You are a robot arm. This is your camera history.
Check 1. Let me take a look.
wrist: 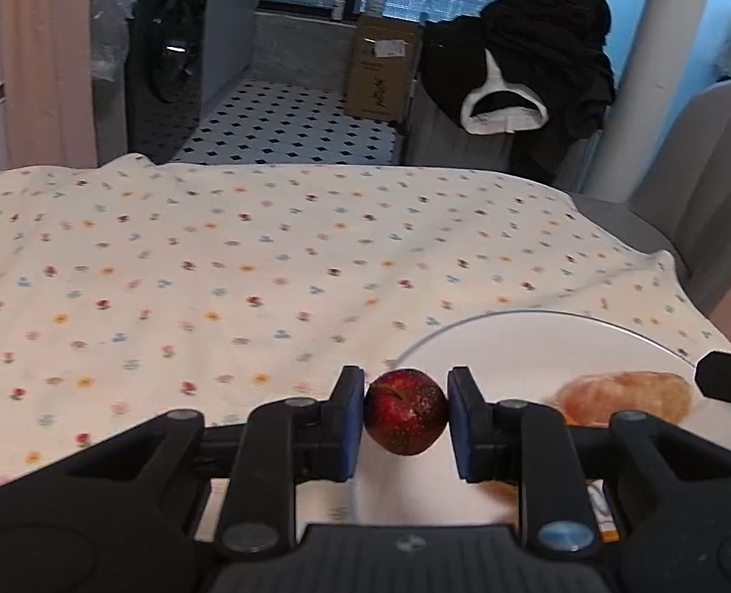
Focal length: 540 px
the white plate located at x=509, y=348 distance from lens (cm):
25.2
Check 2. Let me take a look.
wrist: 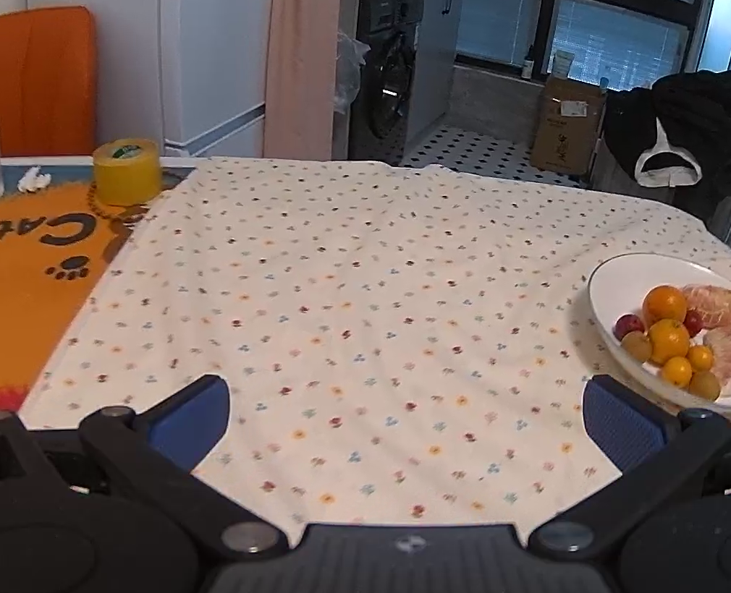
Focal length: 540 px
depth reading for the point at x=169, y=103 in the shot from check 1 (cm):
166.1
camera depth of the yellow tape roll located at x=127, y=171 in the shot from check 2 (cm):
52.8
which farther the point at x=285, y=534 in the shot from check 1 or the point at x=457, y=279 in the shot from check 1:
point at x=457, y=279 in the shot from check 1
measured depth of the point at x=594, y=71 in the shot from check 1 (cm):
97.0
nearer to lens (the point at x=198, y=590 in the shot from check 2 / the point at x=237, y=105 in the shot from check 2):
point at x=198, y=590 in the shot from check 2
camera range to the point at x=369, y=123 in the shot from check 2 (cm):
190.4
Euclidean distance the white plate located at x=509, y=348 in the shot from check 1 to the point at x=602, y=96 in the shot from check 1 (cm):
94.4
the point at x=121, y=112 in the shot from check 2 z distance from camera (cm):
103.1
